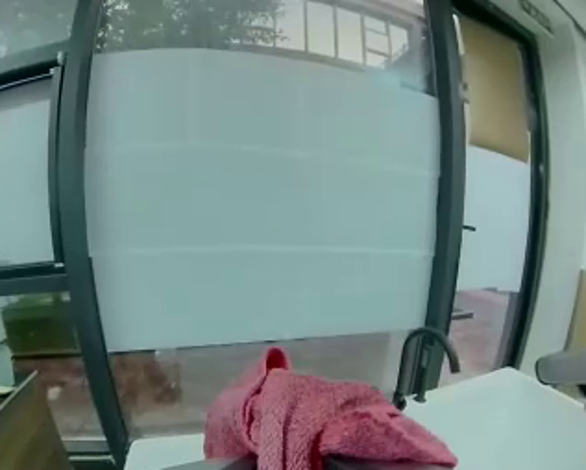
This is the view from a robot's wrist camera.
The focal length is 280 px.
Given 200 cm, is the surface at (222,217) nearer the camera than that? Yes.
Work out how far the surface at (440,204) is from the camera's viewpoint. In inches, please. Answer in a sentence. From the viewpoint of this photo, the surface at (440,204) is 54.6 in away.
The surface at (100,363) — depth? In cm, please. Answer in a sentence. The range from the camera to the surface at (100,363) is 90.2 cm.
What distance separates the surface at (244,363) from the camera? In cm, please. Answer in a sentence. The surface at (244,363) is at a depth of 113.7 cm.
